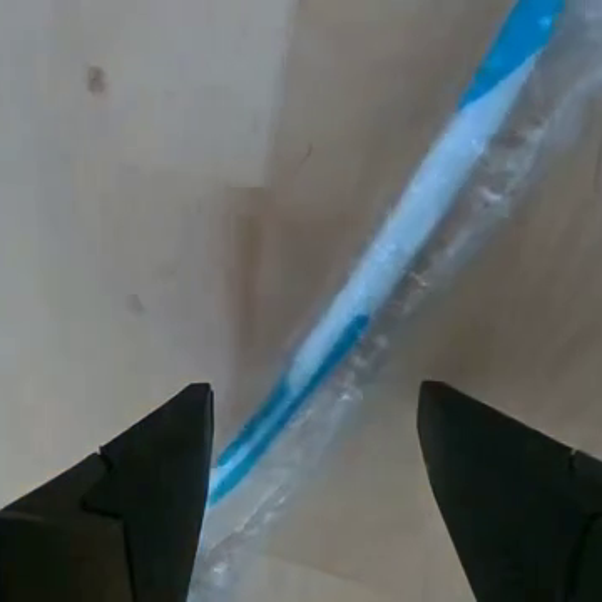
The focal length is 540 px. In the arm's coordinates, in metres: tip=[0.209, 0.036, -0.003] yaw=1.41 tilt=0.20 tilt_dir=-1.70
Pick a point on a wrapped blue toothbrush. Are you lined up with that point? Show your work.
Wrapped blue toothbrush: pixel (393, 266)
Where the gripper would land: (316, 384)
Offset right in the image ≈ 0.014 m
Offset up in the image ≈ 0.028 m
Image right, in the arm's axes = (cos(yaw), sin(yaw)) = (cos(1.41), sin(1.41)) = (0.160, 0.987)
Image up, in the arm's axes = (-sin(yaw), cos(yaw)) = (-0.987, 0.160)
Move = offset right * image right + offset up * image up = 0.014 * (0.160, 0.987) + 0.028 * (-0.987, 0.160) = (-0.025, 0.018) m
Goal = tip + move = (0.209, 0.036) + (-0.025, 0.018) = (0.184, 0.054) m
Length of the move = sqrt((-0.025)^2 + 0.018^2) = 0.031 m
Lined up (within 0.02 m)? 0.031 >= 0.02, so no
